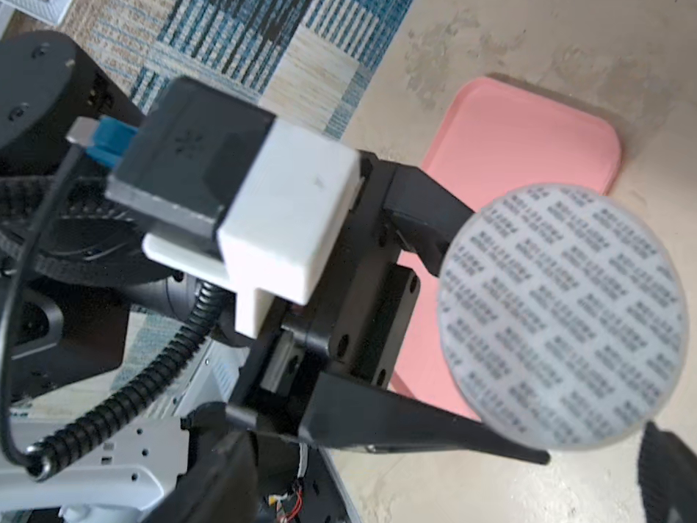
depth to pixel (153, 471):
50.5 centimeters.
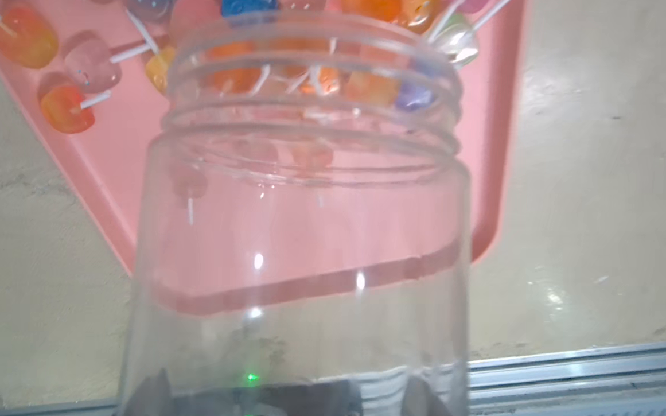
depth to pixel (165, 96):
16.6 centimeters.
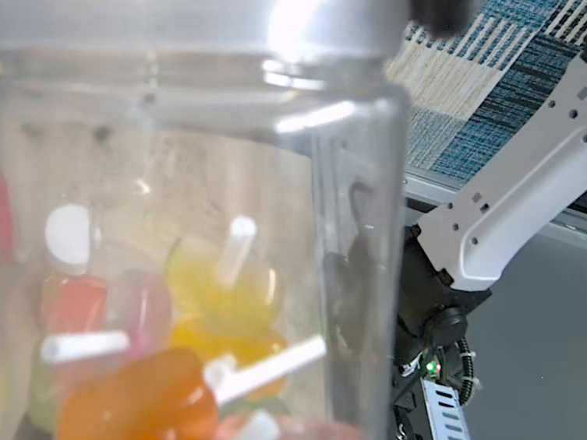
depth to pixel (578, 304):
78.3 centimeters.
